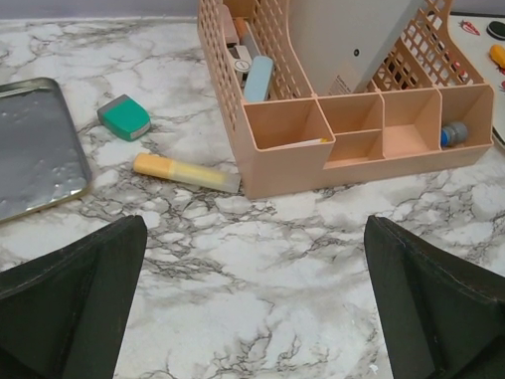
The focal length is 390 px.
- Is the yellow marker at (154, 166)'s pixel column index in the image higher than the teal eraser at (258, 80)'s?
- No.
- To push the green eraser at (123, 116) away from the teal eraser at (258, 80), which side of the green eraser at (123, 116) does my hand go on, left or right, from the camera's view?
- Right.
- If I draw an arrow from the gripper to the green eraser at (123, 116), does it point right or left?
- Left.
